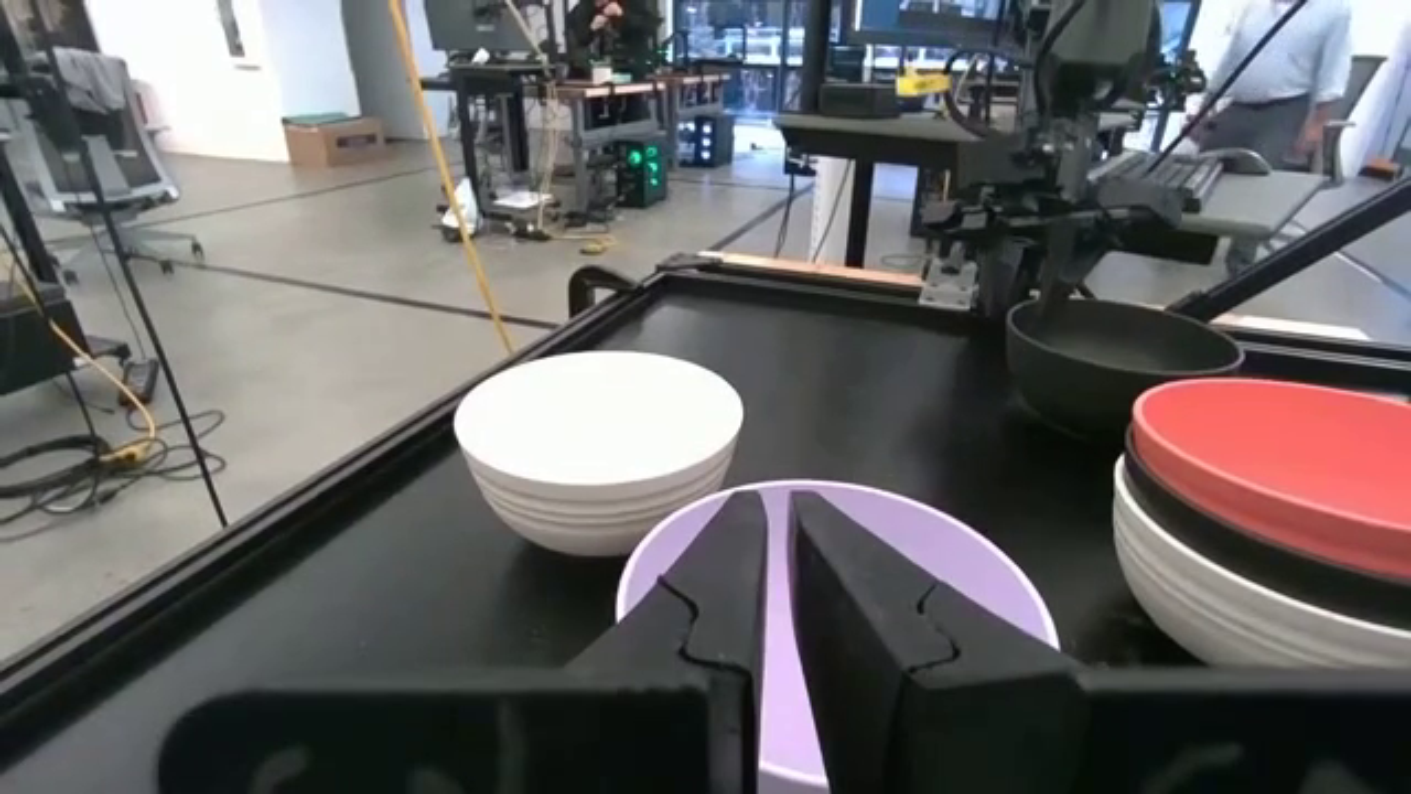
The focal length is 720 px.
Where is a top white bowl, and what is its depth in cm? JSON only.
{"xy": [596, 426], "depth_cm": 44.7}
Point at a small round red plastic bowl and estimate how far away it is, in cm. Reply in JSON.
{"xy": [1286, 453], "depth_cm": 36.0}
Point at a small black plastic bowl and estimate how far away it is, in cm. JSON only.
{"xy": [1154, 345], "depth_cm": 54.2}
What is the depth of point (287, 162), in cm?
582.5
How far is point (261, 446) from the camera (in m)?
2.187
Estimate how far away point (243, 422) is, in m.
2.325
